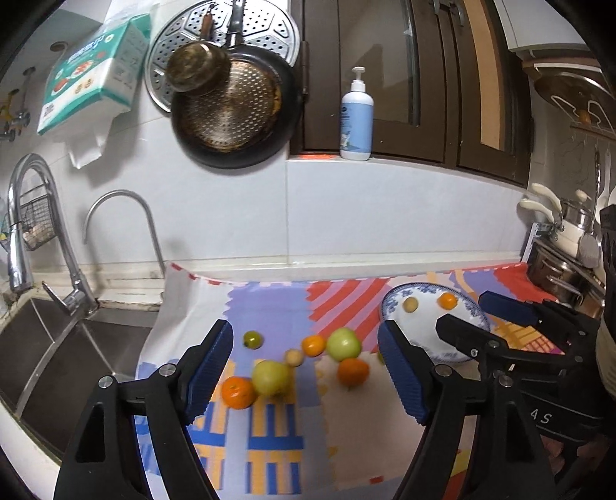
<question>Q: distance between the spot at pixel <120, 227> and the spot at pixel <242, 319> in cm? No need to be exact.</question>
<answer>Approx. 35 cm.</answer>
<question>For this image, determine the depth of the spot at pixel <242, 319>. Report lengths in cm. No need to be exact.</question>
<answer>Approx. 39 cm.</answer>
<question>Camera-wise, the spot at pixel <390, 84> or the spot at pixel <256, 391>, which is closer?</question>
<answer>The spot at pixel <256, 391>.</answer>
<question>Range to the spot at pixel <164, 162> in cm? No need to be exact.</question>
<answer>Approx. 36 cm.</answer>
